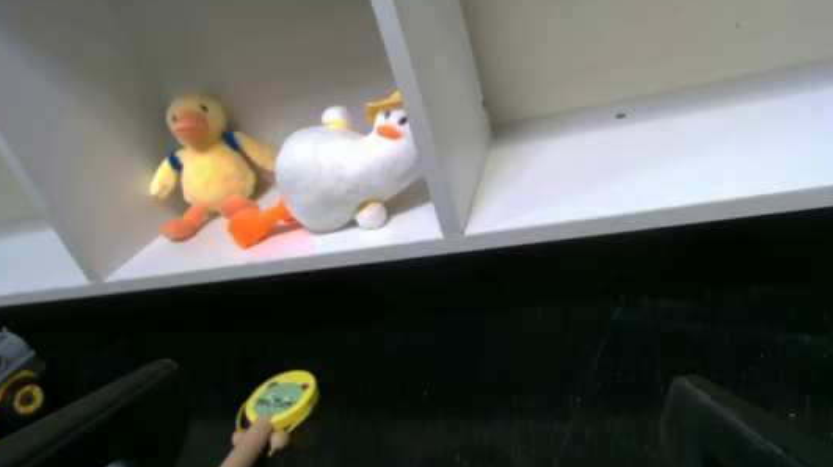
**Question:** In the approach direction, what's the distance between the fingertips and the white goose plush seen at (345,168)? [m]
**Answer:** 0.251 m

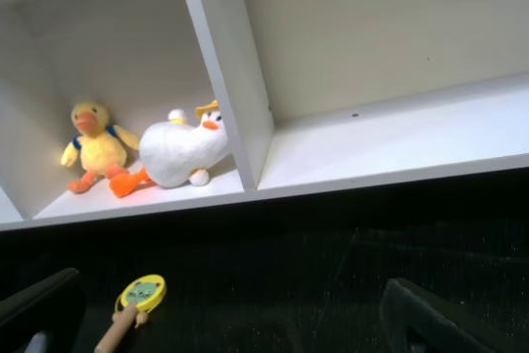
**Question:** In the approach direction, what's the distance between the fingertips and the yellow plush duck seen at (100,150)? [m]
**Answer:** 0.348 m

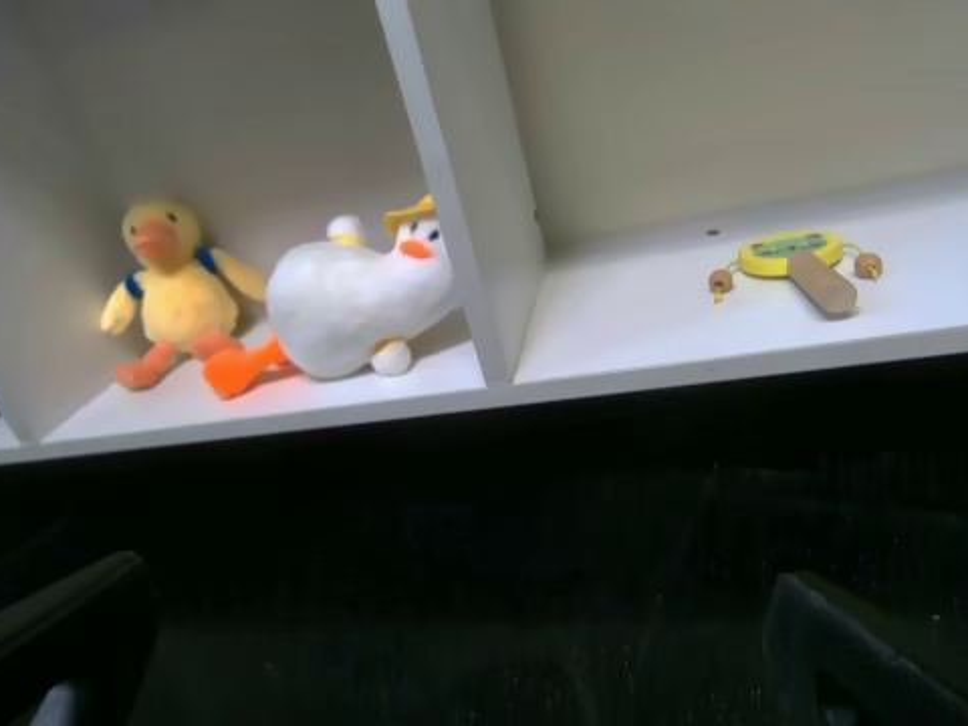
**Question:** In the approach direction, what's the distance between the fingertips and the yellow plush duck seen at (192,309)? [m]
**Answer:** 0.345 m

